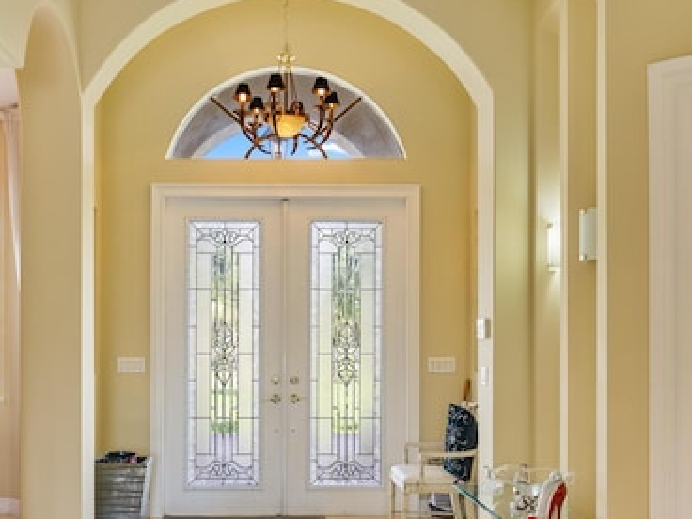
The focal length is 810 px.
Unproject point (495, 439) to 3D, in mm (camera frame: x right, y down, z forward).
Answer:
(823, 995, 4524)

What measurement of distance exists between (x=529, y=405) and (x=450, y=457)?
3.37 ft

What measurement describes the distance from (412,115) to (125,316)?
256 cm

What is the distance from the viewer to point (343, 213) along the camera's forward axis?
6.06 metres

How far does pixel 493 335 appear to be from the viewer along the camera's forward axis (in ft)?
15.0

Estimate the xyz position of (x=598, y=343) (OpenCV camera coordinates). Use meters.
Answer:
(1.10, 0.37, 3.64)

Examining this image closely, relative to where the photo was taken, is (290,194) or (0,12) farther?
(290,194)

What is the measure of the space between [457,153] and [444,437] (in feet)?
6.82

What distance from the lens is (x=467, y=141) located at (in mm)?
6092

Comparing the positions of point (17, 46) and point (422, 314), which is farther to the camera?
point (422, 314)

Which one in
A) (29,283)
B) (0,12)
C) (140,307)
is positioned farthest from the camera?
(140,307)

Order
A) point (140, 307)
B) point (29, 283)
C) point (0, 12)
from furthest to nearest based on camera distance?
point (140, 307), point (29, 283), point (0, 12)

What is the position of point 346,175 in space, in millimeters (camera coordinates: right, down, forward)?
(1, -611, 6026)

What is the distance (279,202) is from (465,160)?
1395 millimetres

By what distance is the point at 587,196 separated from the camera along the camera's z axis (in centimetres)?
395

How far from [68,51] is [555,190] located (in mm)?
2724

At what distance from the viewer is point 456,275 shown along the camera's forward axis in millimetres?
6035

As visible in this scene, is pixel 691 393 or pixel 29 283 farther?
pixel 29 283

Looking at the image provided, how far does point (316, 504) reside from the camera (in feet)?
19.3

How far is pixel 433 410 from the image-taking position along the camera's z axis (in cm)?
596

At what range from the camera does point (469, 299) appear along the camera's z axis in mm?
6001

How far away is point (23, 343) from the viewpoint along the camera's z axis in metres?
4.34

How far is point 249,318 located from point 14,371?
2.04 m
